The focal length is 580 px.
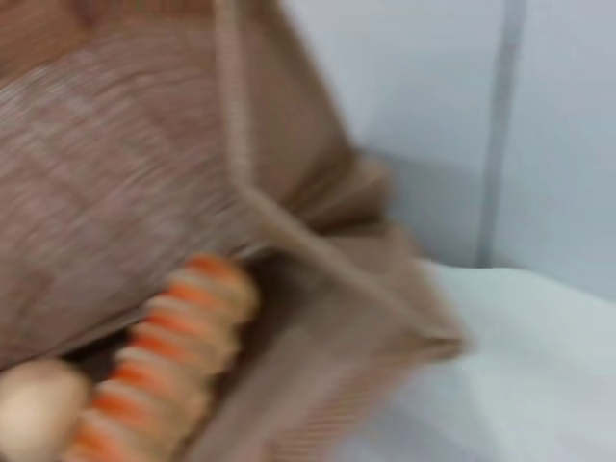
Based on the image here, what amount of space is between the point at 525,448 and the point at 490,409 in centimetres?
2.8

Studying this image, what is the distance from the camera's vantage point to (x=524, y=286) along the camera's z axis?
0.41 m

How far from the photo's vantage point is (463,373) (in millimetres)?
363

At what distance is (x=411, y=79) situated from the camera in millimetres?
378

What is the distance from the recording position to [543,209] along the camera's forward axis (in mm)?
367

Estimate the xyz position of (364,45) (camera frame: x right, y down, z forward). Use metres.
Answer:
(0.033, -0.124, 0.388)

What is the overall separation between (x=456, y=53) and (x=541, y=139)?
0.07 metres

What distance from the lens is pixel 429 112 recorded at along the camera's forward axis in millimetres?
384

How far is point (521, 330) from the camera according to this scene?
37.9cm

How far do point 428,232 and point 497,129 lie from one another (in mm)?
120

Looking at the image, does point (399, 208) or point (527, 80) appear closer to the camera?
point (527, 80)

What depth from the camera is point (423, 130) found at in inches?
15.67

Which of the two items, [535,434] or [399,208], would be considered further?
[399,208]

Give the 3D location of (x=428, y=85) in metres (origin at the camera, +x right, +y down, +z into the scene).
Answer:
(0.072, -0.093, 0.371)

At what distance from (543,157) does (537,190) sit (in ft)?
0.08

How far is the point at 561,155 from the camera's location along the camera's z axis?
1.098ft

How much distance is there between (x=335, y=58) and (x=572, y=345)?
0.808 feet

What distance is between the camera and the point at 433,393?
0.36 meters

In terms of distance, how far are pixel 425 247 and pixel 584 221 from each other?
136mm

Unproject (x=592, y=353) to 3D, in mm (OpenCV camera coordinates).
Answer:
(169, 74, 359)
